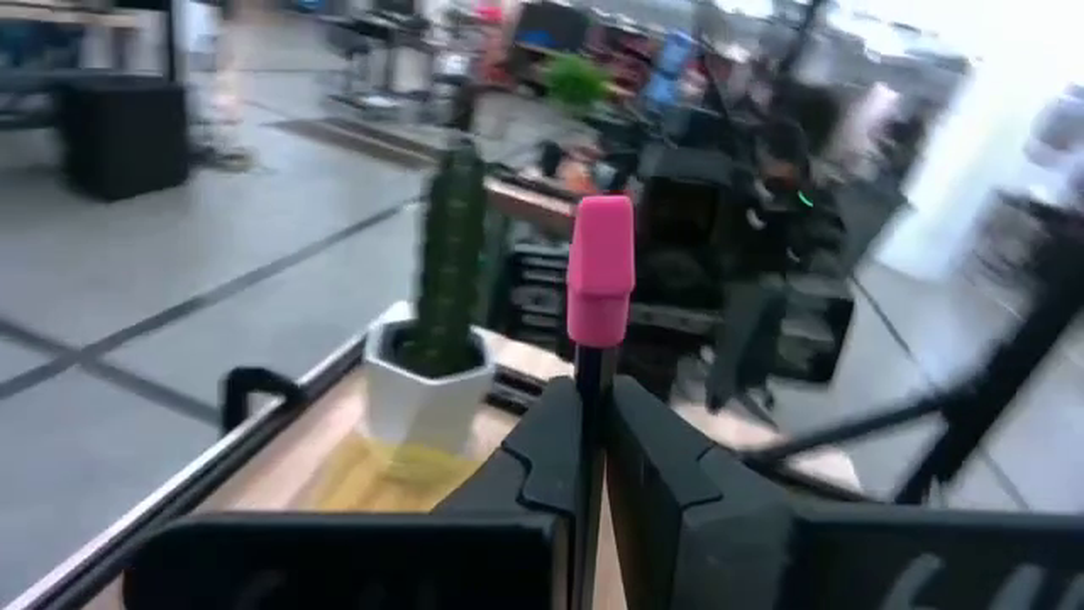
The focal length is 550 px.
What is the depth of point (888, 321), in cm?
394.8
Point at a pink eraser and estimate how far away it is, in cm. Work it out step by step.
Position in the image: (600, 260)
Edges: (601, 197), (601, 346)
Size in the image = 346 - 197 = 149 px
True size ≈ 2.5 cm
Distance = focal length × true size / size in the image = 550 × 2.5 / 149 = 9.2 cm
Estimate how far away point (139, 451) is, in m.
1.551
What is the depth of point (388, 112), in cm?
566.8
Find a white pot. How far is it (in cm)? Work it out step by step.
Position in the image: (419, 407)
Edges: (366, 376), (485, 393)
Size in the image = √((485 - 366)² + (393 - 376)²) = 120 px
True size ≈ 12.0 cm
Distance = focal length × true size / size in the image = 550 × 12.0 / 120 = 55.0 cm
